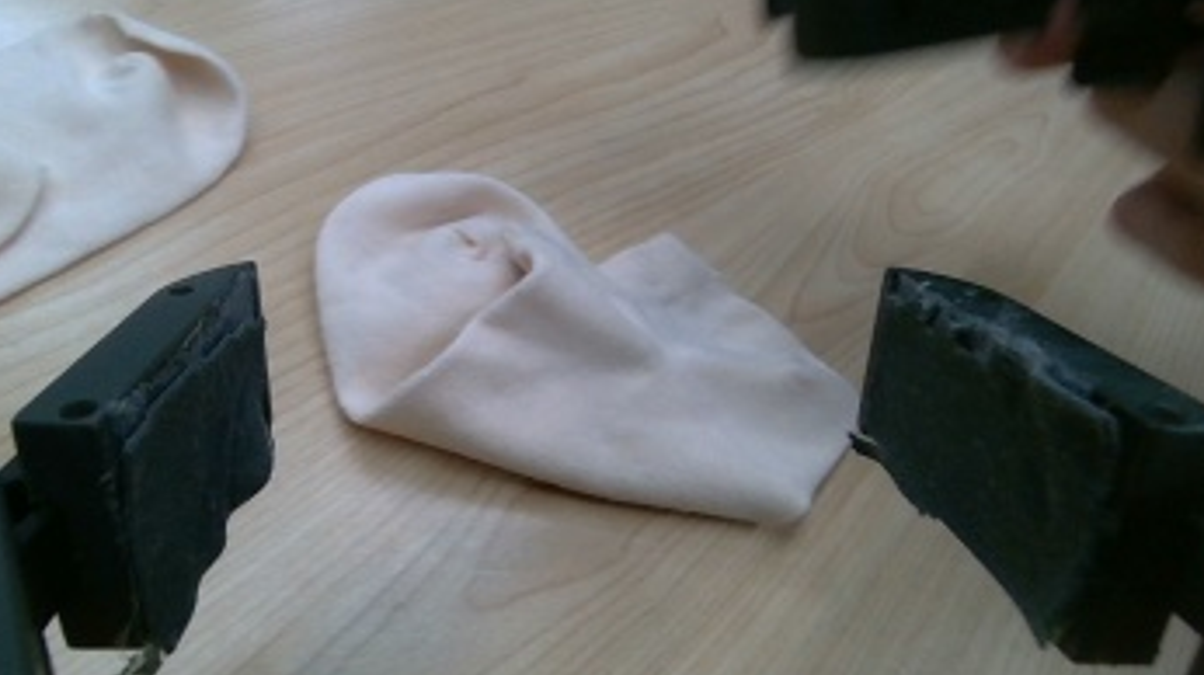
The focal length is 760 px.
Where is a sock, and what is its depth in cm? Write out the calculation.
Location: (607, 377)
Opposite edges: (317, 268), (845, 433)
Span in the image = √((845 - 317)² + (433 - 268)²) = 553 px
Real span ≈ 13.5 cm
Depth = focal length · real span / span in the image = 760 · 13.5 / 553 = 18.6 cm
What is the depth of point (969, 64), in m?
0.39
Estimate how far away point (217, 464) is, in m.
0.08
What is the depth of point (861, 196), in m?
0.27
